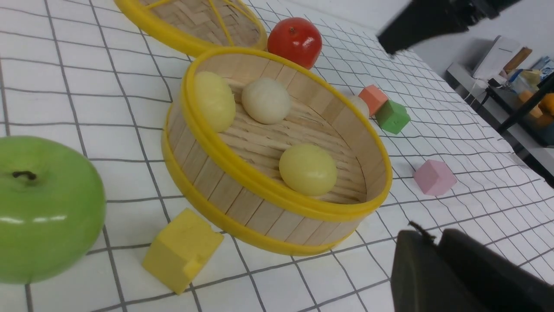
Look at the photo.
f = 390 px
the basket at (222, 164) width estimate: 18.6 centimeters.
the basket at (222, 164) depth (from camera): 28.7 centimeters.
